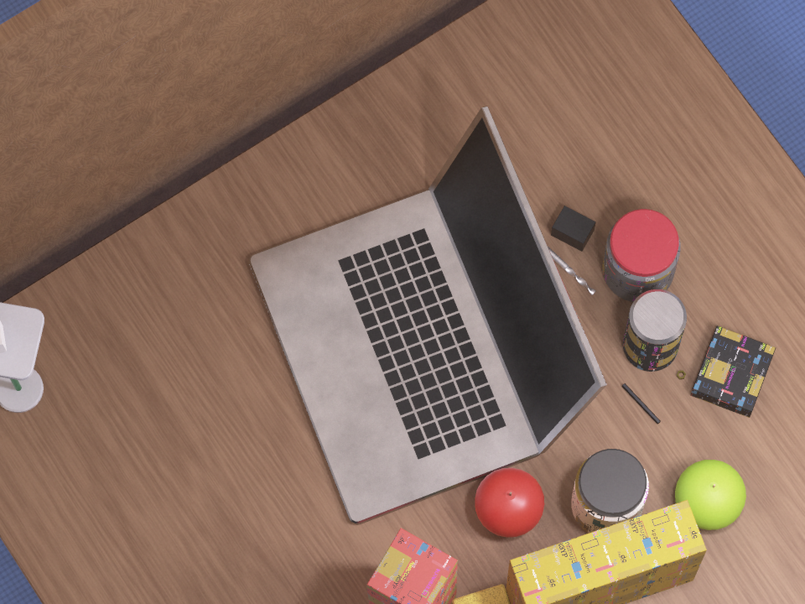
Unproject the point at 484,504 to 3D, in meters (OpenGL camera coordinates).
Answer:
(0.094, -0.232, -3.158)

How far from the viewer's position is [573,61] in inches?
133.33

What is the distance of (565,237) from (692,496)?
359 mm

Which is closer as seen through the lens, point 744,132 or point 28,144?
point 28,144

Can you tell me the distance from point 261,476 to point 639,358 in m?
0.46

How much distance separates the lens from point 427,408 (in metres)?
3.24

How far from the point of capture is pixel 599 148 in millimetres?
3352

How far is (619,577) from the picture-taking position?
3024 mm

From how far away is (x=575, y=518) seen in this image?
320.4cm

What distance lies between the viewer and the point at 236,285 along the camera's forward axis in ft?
10.84

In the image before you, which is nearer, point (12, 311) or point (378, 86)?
point (12, 311)

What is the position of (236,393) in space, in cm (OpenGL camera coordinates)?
(-19.7, -10.8, -326.5)

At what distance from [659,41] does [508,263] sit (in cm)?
40.3

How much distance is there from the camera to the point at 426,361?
3260mm

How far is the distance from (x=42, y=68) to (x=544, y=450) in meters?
0.76

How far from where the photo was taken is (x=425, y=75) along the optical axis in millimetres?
3384

